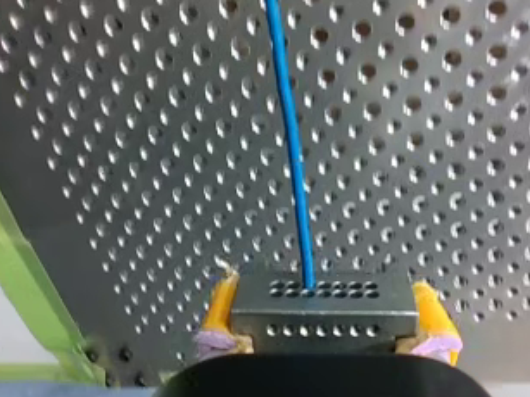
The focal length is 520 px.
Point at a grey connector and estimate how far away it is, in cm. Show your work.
Pixel: (321, 299)
Opposite edges: (233, 307), (415, 307)
Size in the image = 415 − 233 = 182 px
Physical size ≈ 4.1 cm
Distance from the camera = focal length × physical size ÷ size in the image = 520 × 4.1 ÷ 182 = 11.7 cm
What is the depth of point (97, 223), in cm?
33.1
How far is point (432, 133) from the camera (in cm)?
26.8
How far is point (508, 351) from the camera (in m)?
0.35
